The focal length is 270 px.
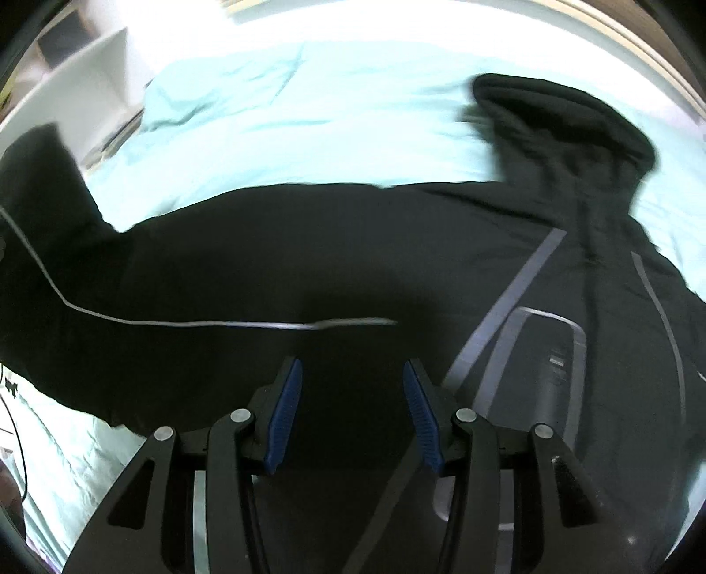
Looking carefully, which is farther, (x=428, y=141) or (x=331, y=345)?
(x=428, y=141)

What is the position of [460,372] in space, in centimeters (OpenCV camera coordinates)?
(7.1, 5.0, 16.5)

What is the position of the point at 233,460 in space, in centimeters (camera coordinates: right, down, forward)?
(-3.1, 4.2, 5.5)

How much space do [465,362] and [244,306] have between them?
0.160 m

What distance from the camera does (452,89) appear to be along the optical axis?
31.1 cm

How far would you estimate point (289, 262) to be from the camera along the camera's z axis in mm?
192

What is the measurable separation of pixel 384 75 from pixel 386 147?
0.695 feet

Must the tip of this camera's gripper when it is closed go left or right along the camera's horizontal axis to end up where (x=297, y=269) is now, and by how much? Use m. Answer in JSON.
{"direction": "left", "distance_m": 0.041}

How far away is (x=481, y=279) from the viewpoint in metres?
0.188

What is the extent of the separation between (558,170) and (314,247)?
0.265 m

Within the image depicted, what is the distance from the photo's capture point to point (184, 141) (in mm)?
357

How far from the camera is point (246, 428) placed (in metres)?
0.070

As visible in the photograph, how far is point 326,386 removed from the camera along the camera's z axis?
0.162m

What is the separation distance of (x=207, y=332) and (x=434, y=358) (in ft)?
0.536

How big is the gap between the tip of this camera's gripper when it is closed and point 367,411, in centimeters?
4.3

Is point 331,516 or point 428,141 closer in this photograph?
point 331,516

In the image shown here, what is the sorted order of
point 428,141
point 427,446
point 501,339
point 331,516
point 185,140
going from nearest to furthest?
point 427,446 → point 331,516 → point 501,339 → point 428,141 → point 185,140

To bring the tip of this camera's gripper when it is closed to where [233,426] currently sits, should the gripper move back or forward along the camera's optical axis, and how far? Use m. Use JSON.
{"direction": "back", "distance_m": 0.061}

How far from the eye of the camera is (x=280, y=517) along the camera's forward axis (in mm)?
124

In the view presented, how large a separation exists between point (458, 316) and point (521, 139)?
0.229 meters

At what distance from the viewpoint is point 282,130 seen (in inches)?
11.75

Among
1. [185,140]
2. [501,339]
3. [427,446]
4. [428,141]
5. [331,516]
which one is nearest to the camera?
[427,446]

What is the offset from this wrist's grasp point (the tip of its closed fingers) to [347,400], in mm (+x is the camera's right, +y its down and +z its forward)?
(-5, 27, 29)

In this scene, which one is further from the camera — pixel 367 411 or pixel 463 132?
pixel 463 132

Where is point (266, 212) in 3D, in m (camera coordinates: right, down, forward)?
(-0.072, -0.071, 0.208)

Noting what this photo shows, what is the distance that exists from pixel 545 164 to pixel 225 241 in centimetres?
32.2

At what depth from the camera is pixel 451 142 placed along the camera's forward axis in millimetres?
272
